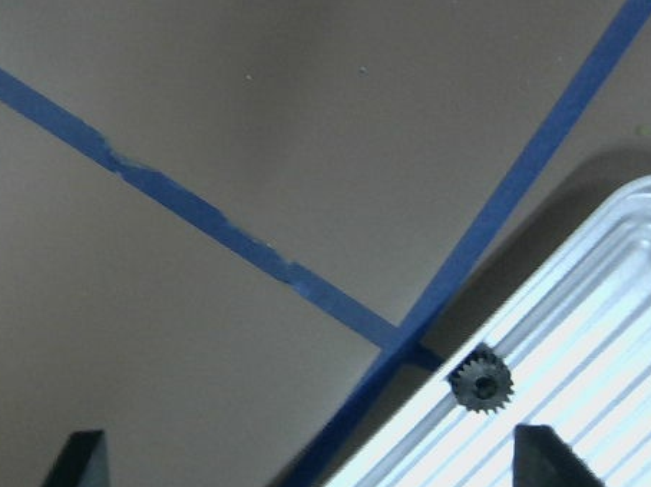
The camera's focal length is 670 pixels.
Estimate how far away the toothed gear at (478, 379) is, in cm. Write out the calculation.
True span ≈ 2.1 cm
Edges: (462, 363), (504, 404)
Span in pixels = √((504 - 462)² + (404 - 363)²) = 59 px
Distance from the camera = focal length · true span / span in pixels = 670 · 2.1 / 59 = 23.8 cm
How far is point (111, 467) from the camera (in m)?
0.259
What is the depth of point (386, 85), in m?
0.237
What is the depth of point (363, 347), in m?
0.250
